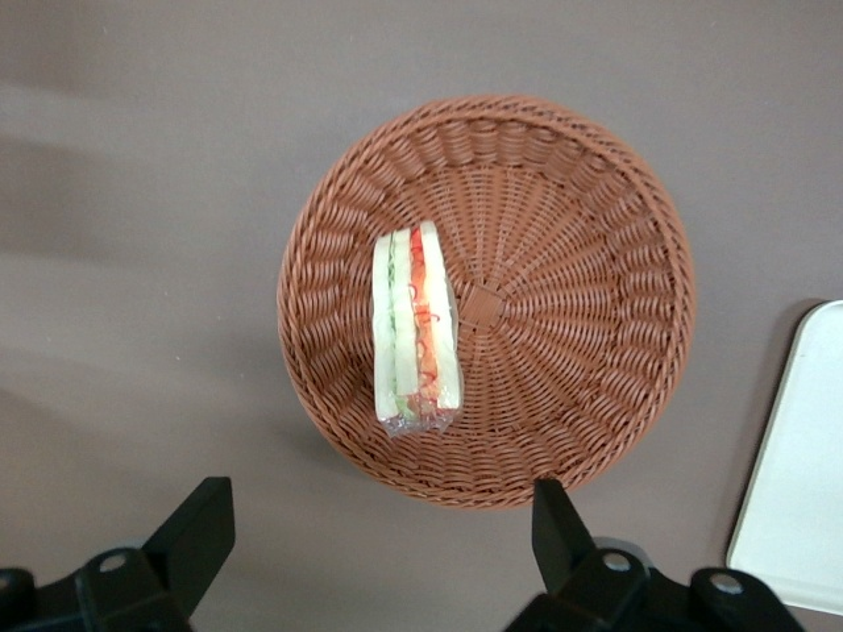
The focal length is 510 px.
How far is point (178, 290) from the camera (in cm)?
40.6
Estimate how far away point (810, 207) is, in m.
0.41
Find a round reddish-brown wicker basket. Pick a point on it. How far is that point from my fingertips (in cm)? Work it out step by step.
Where the fingertips would meet: pixel (387, 486), depth ≈ 16.3 cm
Round reddish-brown wicker basket: pixel (581, 236), depth ≈ 39.1 cm
Ahead = object depth - fingertip depth = 39.1 - 16.3 = 22.8 cm
Right of the fingertips ≈ 13.2 cm
Down from the fingertips ≈ -11.9 cm
Total distance = √(ahead² + right² + down²) = √(22.8² + 13.2² + (-11.9)²) = 28.9 cm
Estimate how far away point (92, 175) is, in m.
0.39
